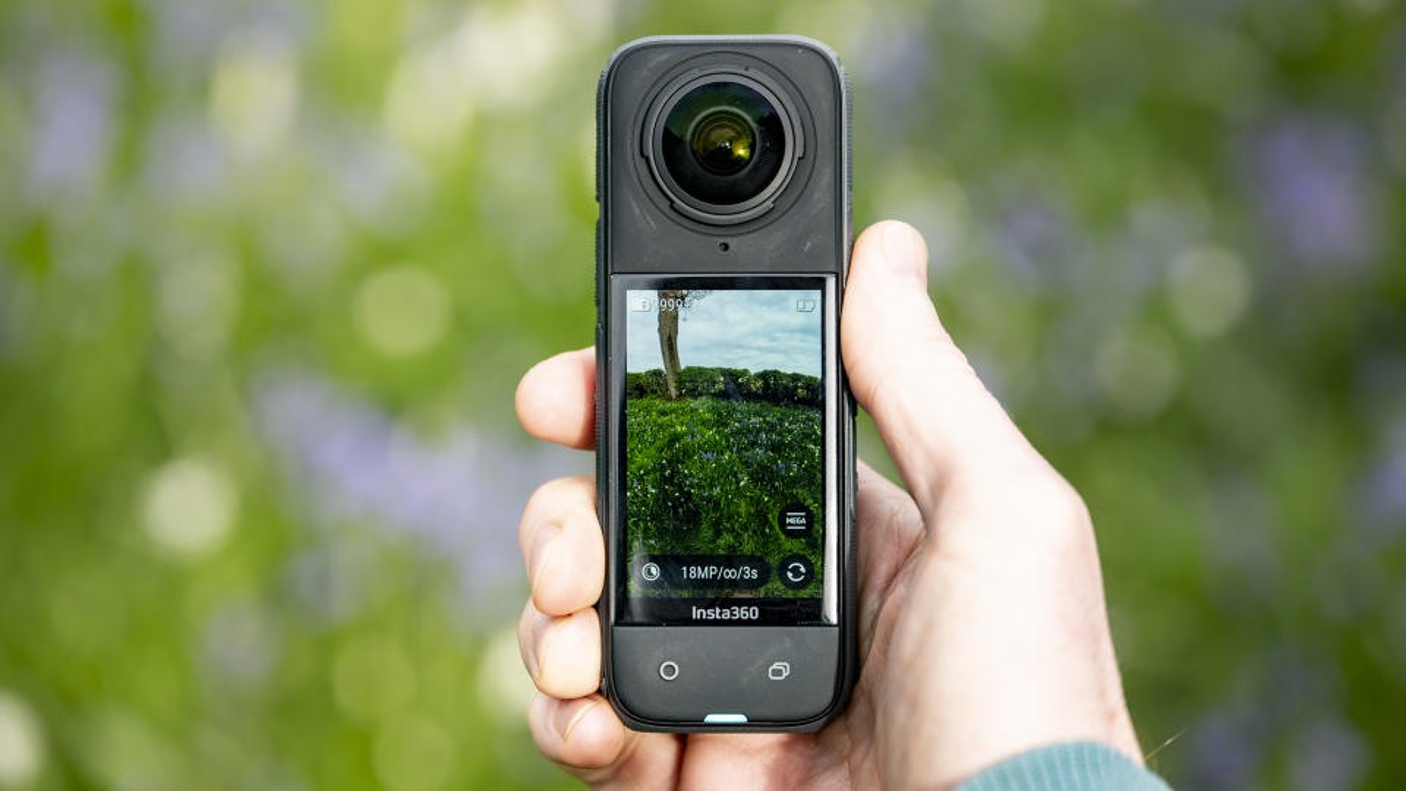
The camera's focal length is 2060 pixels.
est. length of the touchscreen display located at [724, 454] (inches) = 2.3
the camera located at [725, 383] longest dimension (inches) = 4.8
the lens barrel located at [721, 145] measured width (inches) = 1.1
true width of the lens housing ring located at [677, 189] (inches) = 1.1
the touchscreen display located at [724, 454] span across (inches) = 1.4
the camera located at [725, 383] measured width (inches) = 1.7
